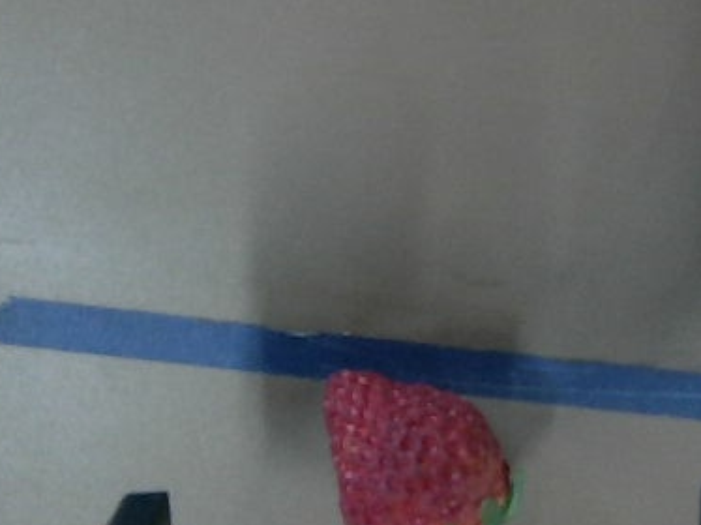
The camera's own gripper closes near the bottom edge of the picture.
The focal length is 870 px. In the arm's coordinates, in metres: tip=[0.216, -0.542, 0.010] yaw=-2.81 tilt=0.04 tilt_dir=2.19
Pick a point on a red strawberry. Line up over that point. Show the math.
Red strawberry: at (418, 456)
Going straight down, the gripper lands at: (430, 508)
Offset right in the picture ≈ -0.002 m
Offset up in the picture ≈ 0.015 m
Picture right, in the arm's axes = (cos(yaw), sin(yaw)) = (cos(-2.81), sin(-2.81)) = (-0.946, -0.326)
Picture up, in the arm's axes = (-sin(yaw), cos(yaw)) = (0.326, -0.946)
Move = offset right × picture right + offset up × picture up = -0.002 × (-0.946, -0.326) + 0.015 × (0.326, -0.946) = (0.007, -0.014) m
New position = tip + move = (0.216, -0.542) + (0.007, -0.014) = (0.223, -0.556) m
Length of the move = √(0.007² + (-0.014)²) = 0.016 m
Already lined up (within 0.02 m)? 0.016 < 0.02, so yes
